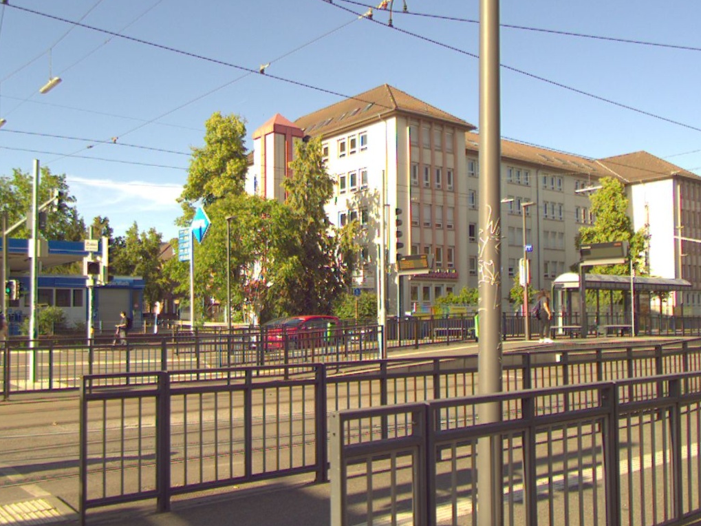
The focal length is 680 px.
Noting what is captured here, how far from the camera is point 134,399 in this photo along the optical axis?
33.7 feet

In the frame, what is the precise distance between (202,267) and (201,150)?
55.1 ft

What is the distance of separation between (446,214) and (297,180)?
47.8 feet

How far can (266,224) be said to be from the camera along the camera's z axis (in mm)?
45688

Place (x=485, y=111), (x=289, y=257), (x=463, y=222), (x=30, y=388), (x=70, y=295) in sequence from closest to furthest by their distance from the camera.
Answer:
(x=485, y=111), (x=30, y=388), (x=289, y=257), (x=70, y=295), (x=463, y=222)

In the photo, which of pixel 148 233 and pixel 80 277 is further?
pixel 148 233

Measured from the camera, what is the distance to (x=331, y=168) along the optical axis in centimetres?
5669

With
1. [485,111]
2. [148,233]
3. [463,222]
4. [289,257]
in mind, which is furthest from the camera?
[148,233]

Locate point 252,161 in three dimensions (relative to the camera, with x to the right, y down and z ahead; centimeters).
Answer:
(-933, -919, 6366)

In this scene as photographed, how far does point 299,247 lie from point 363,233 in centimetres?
813

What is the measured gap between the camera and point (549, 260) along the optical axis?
80.6m

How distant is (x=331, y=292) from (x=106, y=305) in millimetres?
18375

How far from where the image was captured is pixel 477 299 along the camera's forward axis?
3.34 meters

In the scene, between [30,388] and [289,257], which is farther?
[289,257]

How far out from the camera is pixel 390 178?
185 ft

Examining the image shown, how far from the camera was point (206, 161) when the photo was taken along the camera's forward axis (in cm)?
6260

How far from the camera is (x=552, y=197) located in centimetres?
8129

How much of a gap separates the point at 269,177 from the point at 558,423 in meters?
54.7

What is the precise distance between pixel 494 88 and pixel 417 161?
5548 centimetres

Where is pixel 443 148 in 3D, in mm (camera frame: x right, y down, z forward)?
(7910, -9536, 60466)

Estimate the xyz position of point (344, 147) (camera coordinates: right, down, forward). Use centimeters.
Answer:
(-63, -989, 6127)

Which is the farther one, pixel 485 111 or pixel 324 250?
pixel 324 250

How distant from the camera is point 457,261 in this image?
200ft
